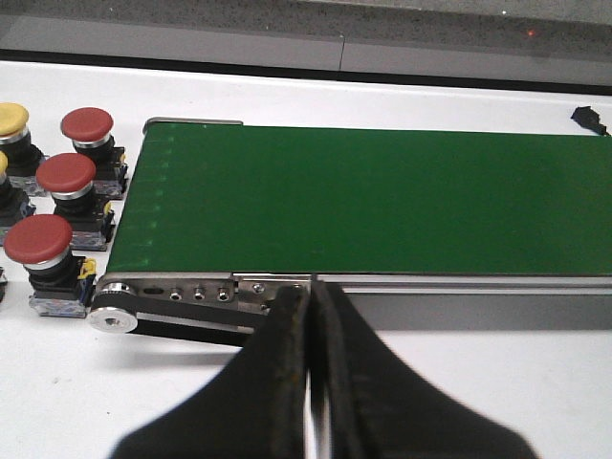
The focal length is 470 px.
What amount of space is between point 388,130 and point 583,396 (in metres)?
0.243

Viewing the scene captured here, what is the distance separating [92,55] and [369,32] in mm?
322

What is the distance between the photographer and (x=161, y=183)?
338mm

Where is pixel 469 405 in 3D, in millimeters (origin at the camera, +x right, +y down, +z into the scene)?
(106, 130, 310)

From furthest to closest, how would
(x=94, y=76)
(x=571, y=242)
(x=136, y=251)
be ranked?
(x=94, y=76)
(x=571, y=242)
(x=136, y=251)

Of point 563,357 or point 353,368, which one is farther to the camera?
point 563,357

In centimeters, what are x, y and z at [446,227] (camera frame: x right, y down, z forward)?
(9.8, 1.3, 32.9)

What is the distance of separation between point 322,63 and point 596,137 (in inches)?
11.79

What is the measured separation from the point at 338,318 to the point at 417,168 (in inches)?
11.36

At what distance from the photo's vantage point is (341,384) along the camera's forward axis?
0.244 ft

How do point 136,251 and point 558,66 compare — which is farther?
point 558,66

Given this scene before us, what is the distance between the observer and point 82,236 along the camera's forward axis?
14.21 inches

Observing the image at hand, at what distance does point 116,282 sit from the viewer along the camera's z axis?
279mm

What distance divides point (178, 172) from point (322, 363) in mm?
273

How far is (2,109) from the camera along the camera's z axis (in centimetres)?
36.6

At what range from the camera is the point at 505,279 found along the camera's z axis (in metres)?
0.307

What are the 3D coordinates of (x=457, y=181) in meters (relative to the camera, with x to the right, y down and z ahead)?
(0.116, -0.021, 0.364)

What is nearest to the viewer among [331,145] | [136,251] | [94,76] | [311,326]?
[311,326]

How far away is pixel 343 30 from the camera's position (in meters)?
0.528

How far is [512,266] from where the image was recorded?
1.018 feet

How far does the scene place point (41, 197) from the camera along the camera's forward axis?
16.03 inches

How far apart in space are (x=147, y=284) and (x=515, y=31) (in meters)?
0.483

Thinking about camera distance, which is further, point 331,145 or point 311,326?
point 331,145
